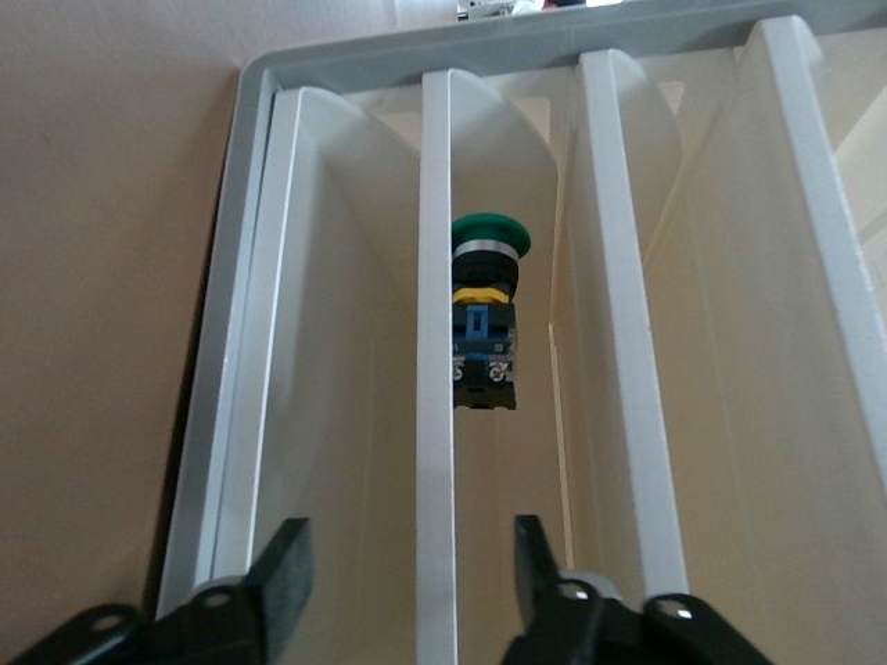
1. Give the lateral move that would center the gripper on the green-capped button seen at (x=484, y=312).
About 2.5 centimetres right, I think.
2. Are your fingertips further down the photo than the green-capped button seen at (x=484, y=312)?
Yes.
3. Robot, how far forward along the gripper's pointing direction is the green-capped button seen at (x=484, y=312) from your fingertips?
5.3 centimetres.
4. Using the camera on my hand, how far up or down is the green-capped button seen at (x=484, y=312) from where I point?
6.8 centimetres up in the tool frame.
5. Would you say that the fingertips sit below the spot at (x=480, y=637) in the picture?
No.
